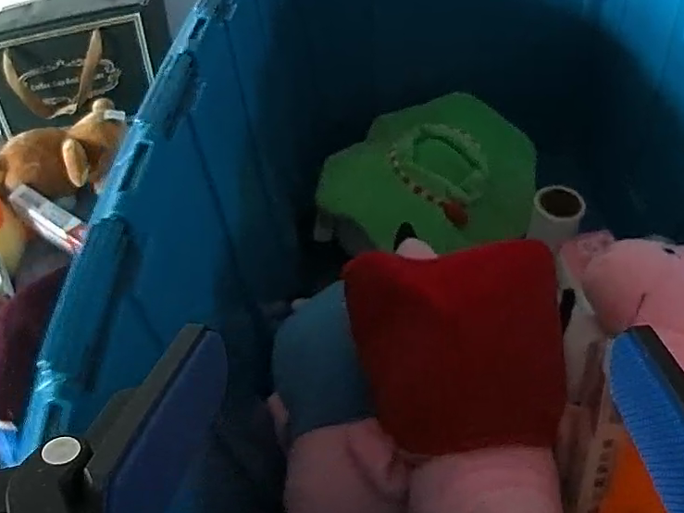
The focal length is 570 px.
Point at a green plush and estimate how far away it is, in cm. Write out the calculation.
Position in the image: (431, 173)
Endpoints: (320, 175), (535, 171)
Size in pixels = sqrt((535 - 320)**2 + (175 - 171)**2) = 215 px
Actual size ~ 20.7 cm
Depth = focal length * actual size / size in pixels = 570 * 20.7 / 215 = 54.9 cm
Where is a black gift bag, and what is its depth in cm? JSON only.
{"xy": [70, 62], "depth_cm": 64.7}
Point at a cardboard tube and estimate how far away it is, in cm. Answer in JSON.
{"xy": [561, 206], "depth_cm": 50.4}
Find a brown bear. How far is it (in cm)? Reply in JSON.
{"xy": [61, 150], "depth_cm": 55.2}
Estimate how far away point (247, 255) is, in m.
0.318
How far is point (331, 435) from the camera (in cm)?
26.8
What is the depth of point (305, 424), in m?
0.284
